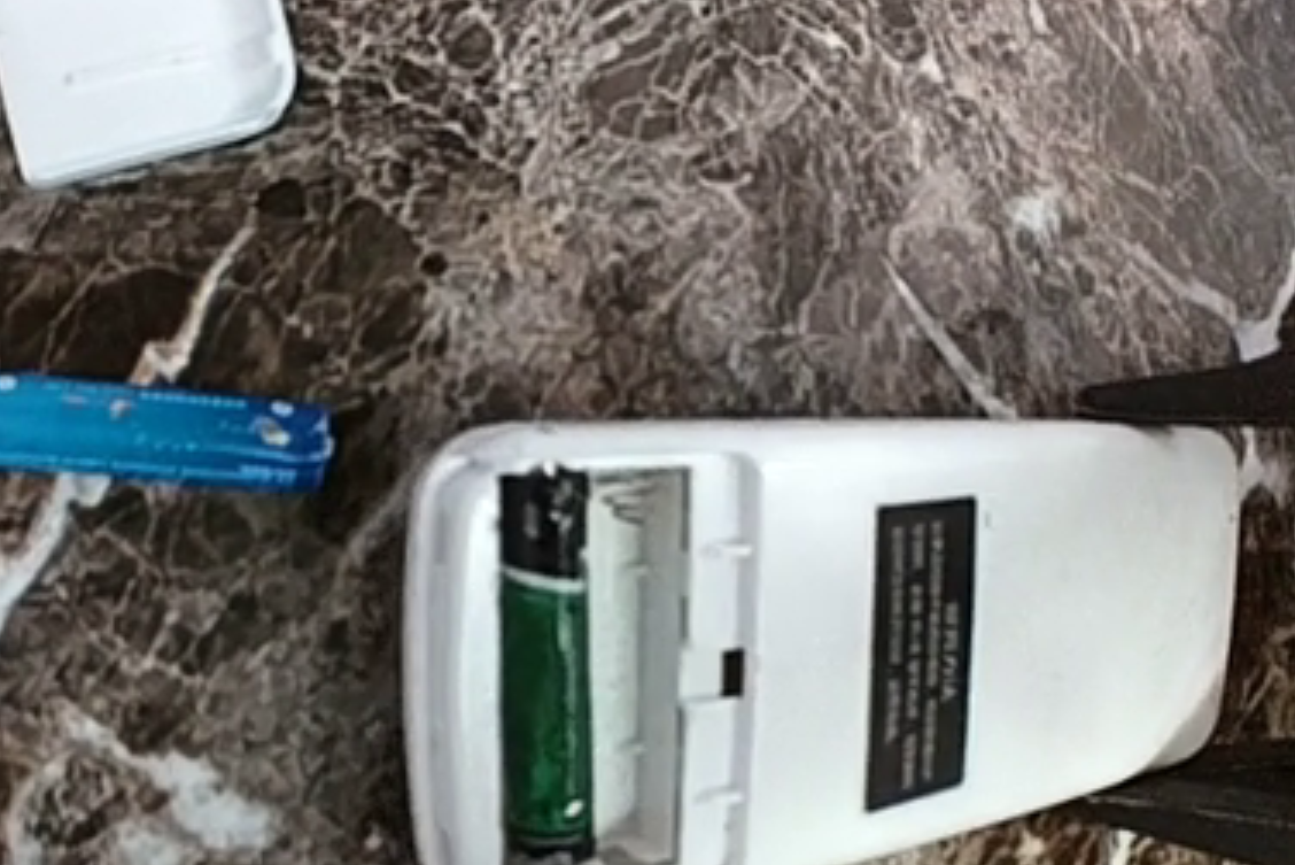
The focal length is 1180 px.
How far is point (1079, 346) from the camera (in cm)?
18.5
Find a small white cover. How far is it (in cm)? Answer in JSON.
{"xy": [129, 18], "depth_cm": 13.5}
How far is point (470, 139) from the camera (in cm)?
15.1
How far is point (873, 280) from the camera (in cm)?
17.0
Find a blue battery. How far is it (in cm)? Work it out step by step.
Position in the image: (15, 422)
Edge pixels: (135, 480), (143, 388)
Size in the image = √((143 − 135)² + (480 − 388)²) = 92 px
Actual size ≈ 1.0 cm
Depth = focal length × actual size ÷ size in the image = 1180 × 1.0 ÷ 92 = 12.8 cm
